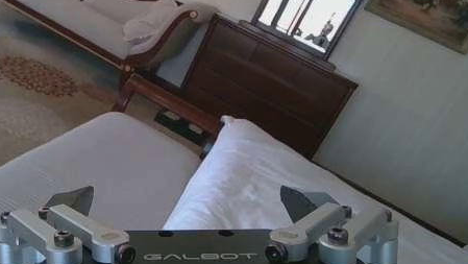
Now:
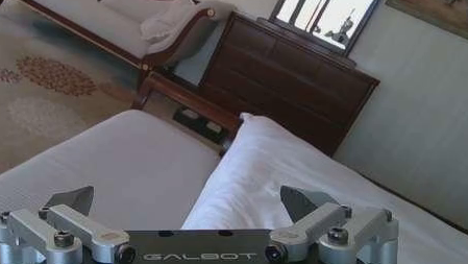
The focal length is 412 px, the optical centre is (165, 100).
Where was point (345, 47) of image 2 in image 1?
[325, 50]
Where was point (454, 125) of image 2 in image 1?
[429, 128]
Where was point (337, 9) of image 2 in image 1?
[317, 13]
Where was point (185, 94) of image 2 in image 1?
[166, 96]
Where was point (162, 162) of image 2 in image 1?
[142, 165]
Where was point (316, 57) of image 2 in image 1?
[296, 60]
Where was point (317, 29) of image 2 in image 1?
[298, 32]
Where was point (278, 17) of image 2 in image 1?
[260, 20]
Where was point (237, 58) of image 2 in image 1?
[219, 61]
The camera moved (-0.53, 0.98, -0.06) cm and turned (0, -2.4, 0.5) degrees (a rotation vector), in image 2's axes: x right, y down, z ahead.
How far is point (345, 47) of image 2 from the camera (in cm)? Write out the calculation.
Match in image 1: (325, 50)
Lens distortion: small
Corrected for the turn = (325, 50) rotated by (0, 2.4, -0.5) degrees = (345, 48)
Parallax in y = 48 - 47 = 1 px, too small to triangulate
Depth ≈ 325.9 cm
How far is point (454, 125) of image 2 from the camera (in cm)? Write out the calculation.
Match in image 1: (429, 128)
Lens distortion: small
Corrected for the turn = (429, 128) rotated by (0, 2.4, -0.5) degrees = (454, 126)
Parallax in y = 126 - 125 = 1 px, too small to triangulate
Depth ≈ 311.7 cm
